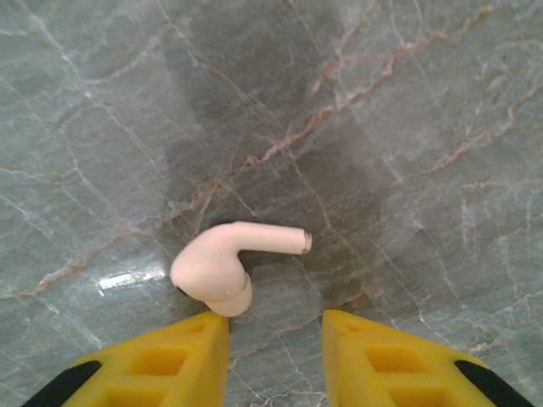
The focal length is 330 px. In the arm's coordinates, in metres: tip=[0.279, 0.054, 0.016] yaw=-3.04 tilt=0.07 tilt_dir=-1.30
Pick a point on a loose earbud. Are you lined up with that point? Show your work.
Loose earbud: at (229, 267)
Going straight down, the gripper lands at: (276, 320)
Offset right in the image ≈ -0.011 m
Offset up in the image ≈ 0.024 m
Image right, in the arm's axes = (cos(yaw), sin(yaw)) = (cos(-3.04), sin(-3.04)) = (-0.995, -0.101)
Image up, in the arm's axes = (-sin(yaw), cos(yaw)) = (0.101, -0.995)
Move = offset right × image right + offset up × image up = -0.011 × (-0.995, -0.101) + 0.024 × (0.101, -0.995) = (0.013, -0.023) m
Goal = tip + move = (0.279, 0.054) + (0.013, -0.023) = (0.292, 0.031) m
Distance to move = √(0.013² + (-0.023)²) = 0.026 m
Lined up (within 0.02 m)? 0.026 ≥ 0.02, so no
